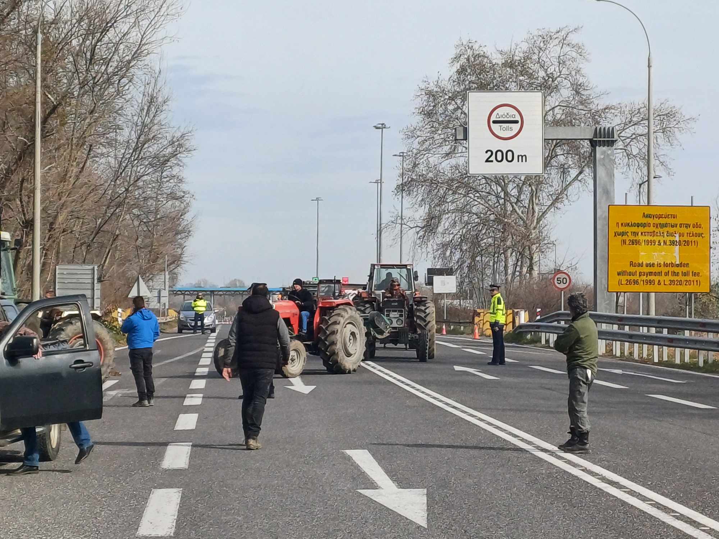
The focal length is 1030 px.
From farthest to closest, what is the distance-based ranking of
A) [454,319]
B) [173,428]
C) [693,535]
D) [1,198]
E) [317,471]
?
[454,319] → [1,198] → [173,428] → [317,471] → [693,535]

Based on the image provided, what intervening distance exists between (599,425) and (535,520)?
5444 mm

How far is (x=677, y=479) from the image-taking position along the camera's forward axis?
8.48m

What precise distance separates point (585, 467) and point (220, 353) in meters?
10.2

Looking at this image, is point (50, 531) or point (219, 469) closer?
point (50, 531)

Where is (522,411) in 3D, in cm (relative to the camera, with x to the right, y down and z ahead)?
(214, 187, 1355)

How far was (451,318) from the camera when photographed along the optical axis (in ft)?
204

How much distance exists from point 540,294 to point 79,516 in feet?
153

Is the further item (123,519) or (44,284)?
(44,284)

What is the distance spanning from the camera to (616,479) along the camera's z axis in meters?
8.43

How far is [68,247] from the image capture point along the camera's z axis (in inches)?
1896

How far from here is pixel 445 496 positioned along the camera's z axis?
25.4 ft

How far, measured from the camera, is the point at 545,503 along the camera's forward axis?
7469mm

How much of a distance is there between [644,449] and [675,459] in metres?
0.59

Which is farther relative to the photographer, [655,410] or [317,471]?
[655,410]

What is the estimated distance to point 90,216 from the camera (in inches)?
1618

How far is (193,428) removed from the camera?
473 inches

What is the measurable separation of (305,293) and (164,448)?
1057cm

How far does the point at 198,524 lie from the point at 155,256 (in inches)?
1978

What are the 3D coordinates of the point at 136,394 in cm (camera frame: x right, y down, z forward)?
(-359, 202, 1661)

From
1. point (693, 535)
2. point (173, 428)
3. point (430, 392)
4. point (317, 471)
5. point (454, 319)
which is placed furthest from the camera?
point (454, 319)

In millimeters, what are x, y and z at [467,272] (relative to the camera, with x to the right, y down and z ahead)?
(5219, 130, 49812)

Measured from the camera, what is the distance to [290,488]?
8125 millimetres
